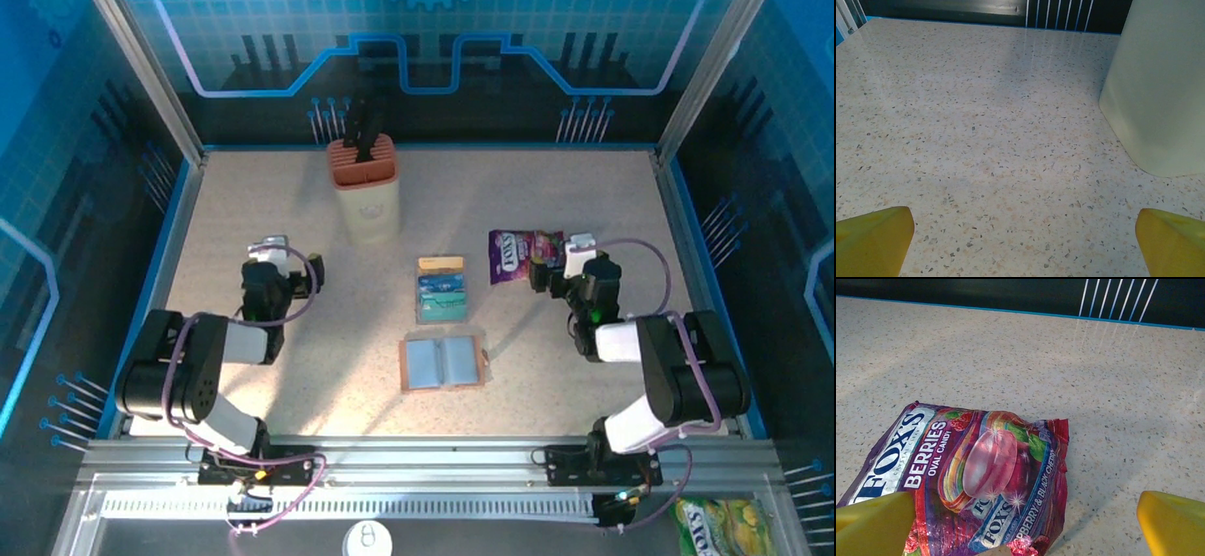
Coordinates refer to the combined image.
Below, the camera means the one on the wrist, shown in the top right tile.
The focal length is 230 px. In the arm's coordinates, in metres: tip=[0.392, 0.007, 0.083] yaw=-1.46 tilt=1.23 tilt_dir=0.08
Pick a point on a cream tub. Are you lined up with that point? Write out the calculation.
Cream tub: at (1159, 86)
Spot straight below the gripper: (1015, 266)
Gap right in the picture: about 0.100 m
Gap up in the picture: about 0.103 m
Picture right, in the arm's axes = (cos(yaw), sin(yaw)) = (cos(-1.46), sin(-1.46)) = (0.111, -0.994)
Picture up, in the arm's axes = (-sin(yaw), cos(yaw)) = (0.994, 0.111)
Move = gap right * picture right + gap up * picture up = 0.100 * (0.111, -0.994) + 0.103 * (0.994, 0.111) = (0.113, -0.088) m
Goal = tip + move = (0.392, 0.007) + (0.113, -0.088) = (0.505, -0.081) m
Length of the move = sqrt(0.113^2 + (-0.088)^2) = 0.143 m
Lined up (within 0.02 m)? 0.143 >= 0.02, so no
